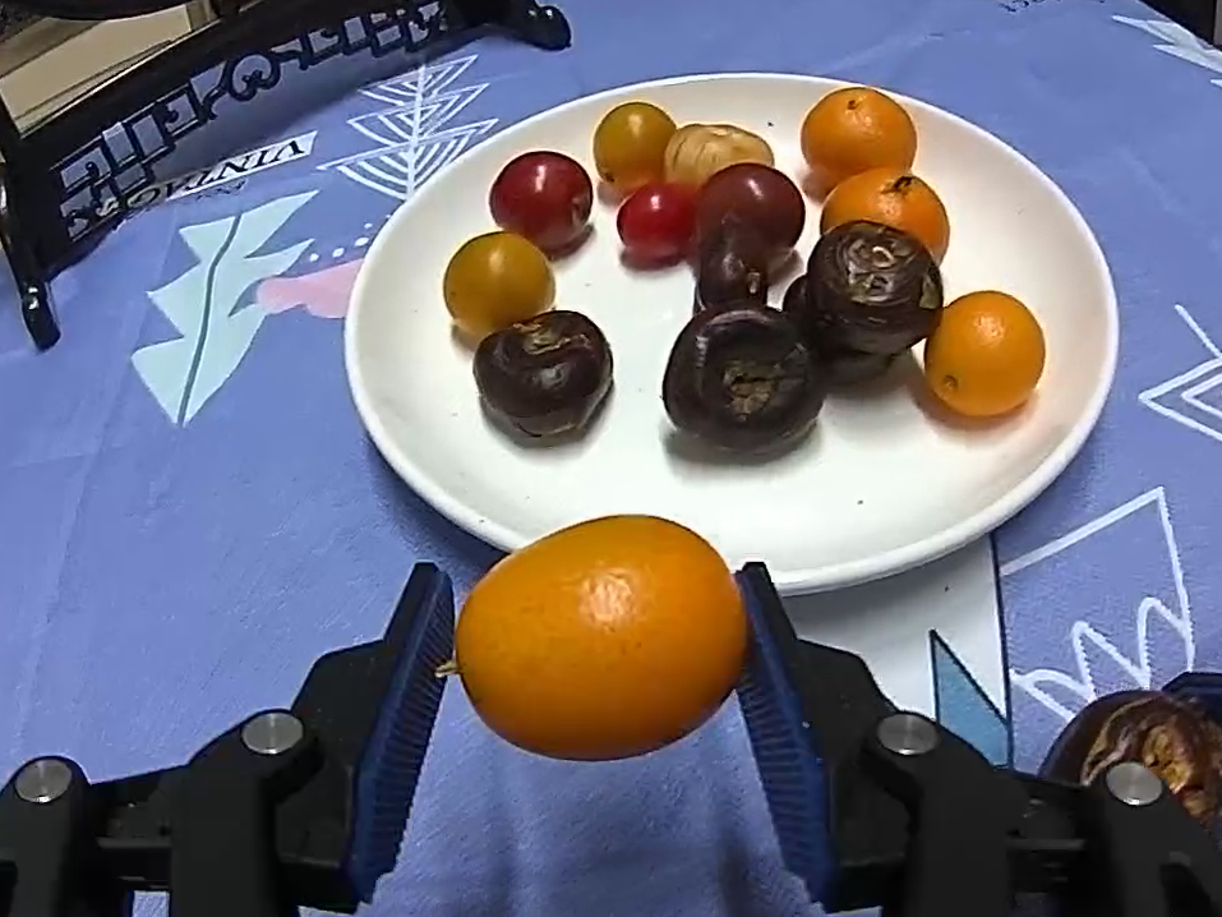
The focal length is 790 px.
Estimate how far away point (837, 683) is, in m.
0.087
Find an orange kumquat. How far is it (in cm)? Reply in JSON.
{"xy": [603, 639], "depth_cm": 9.2}
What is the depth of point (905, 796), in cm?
6.8
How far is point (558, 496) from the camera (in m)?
0.219
